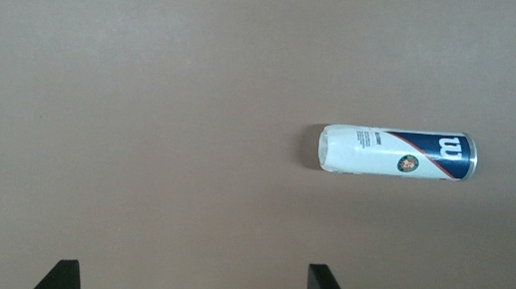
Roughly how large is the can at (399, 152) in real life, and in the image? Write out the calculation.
Physical span ≈ 22.5 cm
Edge pixels: (318, 147), (477, 158)
Apparent span = √((477 − 318)² + (158 − 147)²) = 159 px
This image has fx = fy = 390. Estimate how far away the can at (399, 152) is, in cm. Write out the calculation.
Distance from the camera = focal length × physical span ÷ apparent span = 390 × 22.5 ÷ 159 = 55.2 cm
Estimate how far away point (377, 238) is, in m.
0.66
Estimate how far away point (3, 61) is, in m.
0.64
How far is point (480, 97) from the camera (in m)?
0.61
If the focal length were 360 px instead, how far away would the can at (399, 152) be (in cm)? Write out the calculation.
Distance from the camera = focal length × physical span ÷ apparent span = 360 × 22.5 ÷ 159 = 50.9 cm
